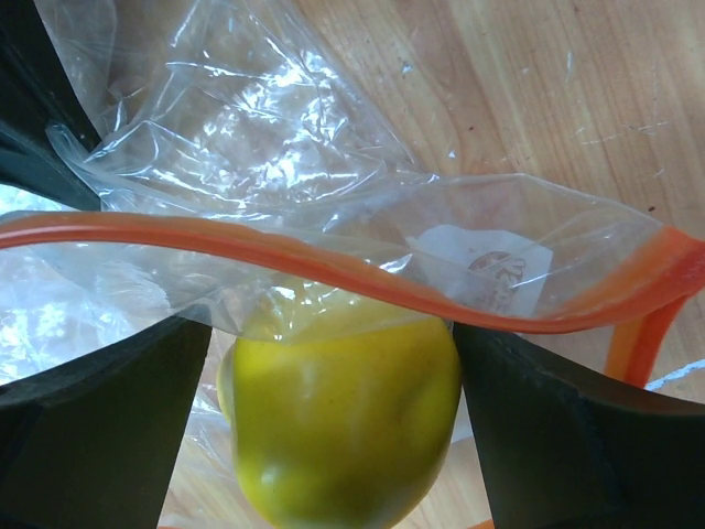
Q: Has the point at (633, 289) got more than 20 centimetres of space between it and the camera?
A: No.
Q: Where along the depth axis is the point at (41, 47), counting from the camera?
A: Approximately 11.4 centimetres.
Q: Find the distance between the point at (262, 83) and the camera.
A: Approximately 14.2 centimetres.
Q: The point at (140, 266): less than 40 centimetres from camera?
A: Yes.
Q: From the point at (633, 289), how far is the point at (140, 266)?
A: Approximately 17.4 centimetres.
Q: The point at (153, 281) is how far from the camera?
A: Approximately 16.7 centimetres.
